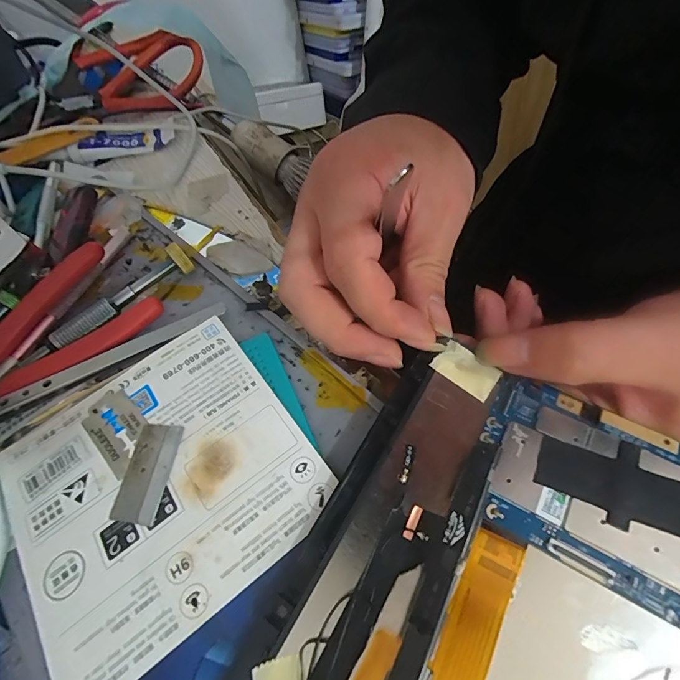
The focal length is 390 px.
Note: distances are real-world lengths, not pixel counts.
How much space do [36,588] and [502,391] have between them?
0.628 ft

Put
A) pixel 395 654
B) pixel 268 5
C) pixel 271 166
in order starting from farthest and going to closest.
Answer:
pixel 268 5 > pixel 271 166 > pixel 395 654

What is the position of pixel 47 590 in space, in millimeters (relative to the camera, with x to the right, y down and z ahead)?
(-108, 93, 143)

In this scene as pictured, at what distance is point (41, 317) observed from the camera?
21.3 cm

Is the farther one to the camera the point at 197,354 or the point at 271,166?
the point at 271,166

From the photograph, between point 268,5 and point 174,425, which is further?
point 268,5

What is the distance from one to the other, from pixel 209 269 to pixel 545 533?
20.6 centimetres

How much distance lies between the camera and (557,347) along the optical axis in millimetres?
137

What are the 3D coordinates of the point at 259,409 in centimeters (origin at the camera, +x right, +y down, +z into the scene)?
(-3.6, 3.1, 17.0)

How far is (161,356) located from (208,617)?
112 millimetres

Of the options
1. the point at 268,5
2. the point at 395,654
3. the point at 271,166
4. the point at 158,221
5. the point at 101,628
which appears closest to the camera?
the point at 395,654

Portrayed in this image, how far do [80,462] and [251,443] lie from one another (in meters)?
0.074

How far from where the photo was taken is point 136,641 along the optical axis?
0.132 metres

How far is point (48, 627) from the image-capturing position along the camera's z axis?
0.450ft

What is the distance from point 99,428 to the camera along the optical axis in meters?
0.172

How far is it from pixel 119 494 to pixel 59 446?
0.039 m

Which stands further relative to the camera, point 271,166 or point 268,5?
point 268,5

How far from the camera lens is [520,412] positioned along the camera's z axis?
0.148 m

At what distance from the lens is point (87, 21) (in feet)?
1.125

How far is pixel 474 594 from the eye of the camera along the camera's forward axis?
12.3 cm

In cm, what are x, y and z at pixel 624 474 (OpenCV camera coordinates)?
(9.8, 4.6, 13.2)

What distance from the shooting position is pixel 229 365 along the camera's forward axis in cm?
18.2

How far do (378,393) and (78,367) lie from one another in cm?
15.0
